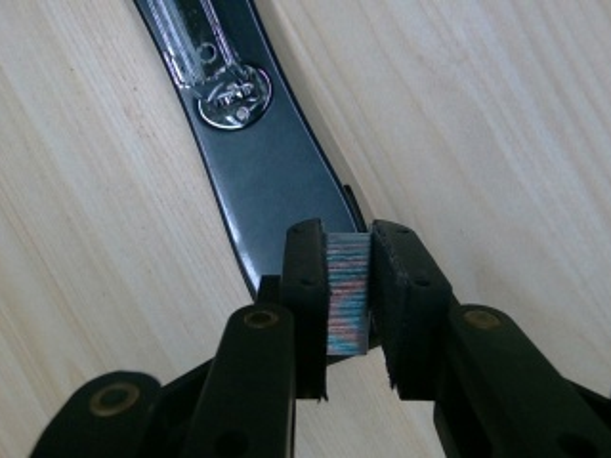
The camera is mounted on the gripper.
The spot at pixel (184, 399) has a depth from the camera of 6.5 centimetres.
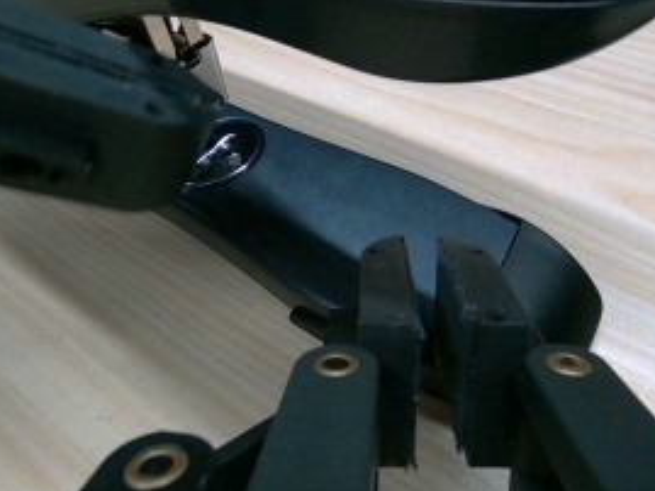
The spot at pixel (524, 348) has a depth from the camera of 6.8 centimetres.
